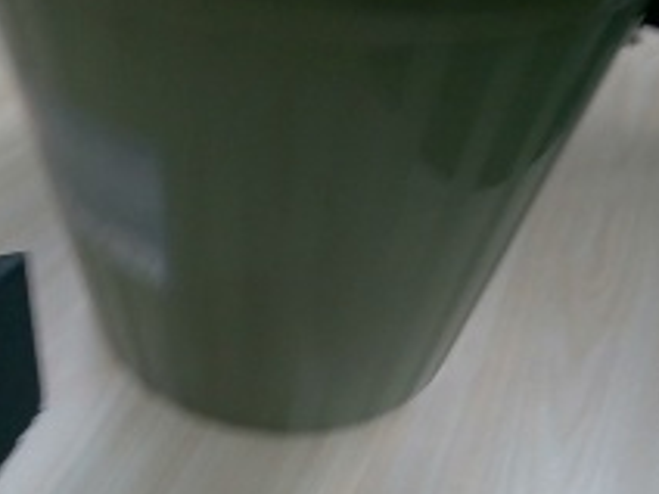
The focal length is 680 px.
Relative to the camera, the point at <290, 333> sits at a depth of 198 millimetres.
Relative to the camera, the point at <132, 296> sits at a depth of 208 millimetres.
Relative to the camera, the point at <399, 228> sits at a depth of 169 millimetres.
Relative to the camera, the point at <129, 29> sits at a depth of 131 millimetres.
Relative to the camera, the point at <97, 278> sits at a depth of 217 millimetres.
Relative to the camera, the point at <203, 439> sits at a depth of 243 millimetres.
